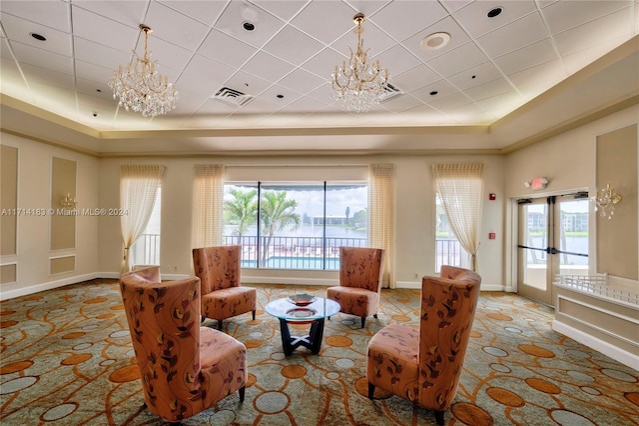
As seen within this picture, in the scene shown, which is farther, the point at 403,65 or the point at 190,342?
the point at 403,65

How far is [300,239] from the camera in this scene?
650 cm

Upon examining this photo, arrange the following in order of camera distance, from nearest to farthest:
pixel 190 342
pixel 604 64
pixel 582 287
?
pixel 190 342, pixel 604 64, pixel 582 287

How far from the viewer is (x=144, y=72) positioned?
106 inches

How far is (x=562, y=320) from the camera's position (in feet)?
11.0

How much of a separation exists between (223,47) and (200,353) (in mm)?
2833

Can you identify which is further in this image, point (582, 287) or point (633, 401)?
point (582, 287)

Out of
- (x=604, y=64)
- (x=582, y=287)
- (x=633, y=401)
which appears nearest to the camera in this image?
(x=633, y=401)

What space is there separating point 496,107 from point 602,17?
6.17ft

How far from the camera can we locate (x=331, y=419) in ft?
6.19

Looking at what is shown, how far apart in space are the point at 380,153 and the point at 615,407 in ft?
15.1

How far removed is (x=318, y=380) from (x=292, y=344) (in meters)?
0.57

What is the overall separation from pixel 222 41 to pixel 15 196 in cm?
500

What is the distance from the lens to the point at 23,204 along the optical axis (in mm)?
4688

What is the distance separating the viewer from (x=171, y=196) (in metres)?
5.92

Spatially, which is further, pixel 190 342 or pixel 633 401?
pixel 633 401

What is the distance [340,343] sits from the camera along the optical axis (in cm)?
304

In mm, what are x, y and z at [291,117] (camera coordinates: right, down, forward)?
(-490, -1641, 4496)

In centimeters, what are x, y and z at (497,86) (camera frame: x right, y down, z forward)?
(233, -165, 342)

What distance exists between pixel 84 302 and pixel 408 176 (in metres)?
6.35

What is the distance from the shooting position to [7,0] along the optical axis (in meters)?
2.14

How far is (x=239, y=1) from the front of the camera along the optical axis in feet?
6.91

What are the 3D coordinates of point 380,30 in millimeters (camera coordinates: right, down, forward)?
(571, -1694, 2430)
